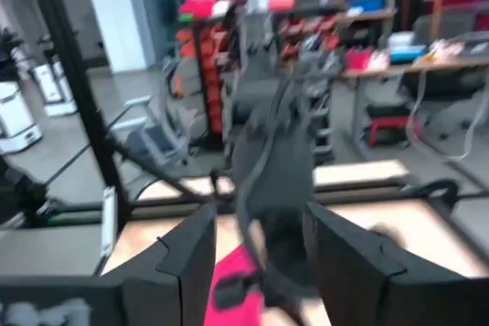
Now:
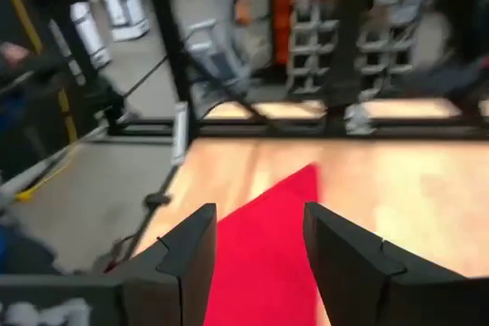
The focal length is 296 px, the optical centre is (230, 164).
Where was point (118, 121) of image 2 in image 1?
[39, 212]
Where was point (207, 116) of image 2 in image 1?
[138, 198]
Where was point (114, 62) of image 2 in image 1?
[45, 139]
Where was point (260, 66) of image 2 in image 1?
[197, 136]
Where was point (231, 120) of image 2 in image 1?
[163, 201]
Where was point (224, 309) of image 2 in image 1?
out of view
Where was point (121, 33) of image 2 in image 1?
[55, 109]
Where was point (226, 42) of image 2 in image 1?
[162, 116]
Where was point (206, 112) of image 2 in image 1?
[137, 194]
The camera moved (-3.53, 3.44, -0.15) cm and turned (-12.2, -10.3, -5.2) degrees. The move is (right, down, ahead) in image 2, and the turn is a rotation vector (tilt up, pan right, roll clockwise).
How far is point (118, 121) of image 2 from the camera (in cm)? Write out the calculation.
In image 1: (39, 212)
Lens distortion: small
With the camera's turn undone = (39, 212) rotated by (12.2, 10.3, 5.2) degrees = (108, 133)
Shift in y = 133 − 121 = 12 px
Pixels from centre = 133 − 164 = -31 px
Depth = (focal length × move down − pixels from centre × move ahead) / shift = (296 × 3.44 − (-31) × (-0.15)) / 12 = (1018.24 − 4.65) / 12 = 1013.59 / 12 = 84.5 cm
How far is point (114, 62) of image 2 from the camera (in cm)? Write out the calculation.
In image 1: (45, 139)
Lens distortion: small
With the camera's turn undone = (45, 139) rotated by (12.2, 10.3, 5.2) degrees = (111, 65)
Shift in x = 111 − 114 = -3 px, too small to triangulate
Estimated depth ≈ 414.1 cm
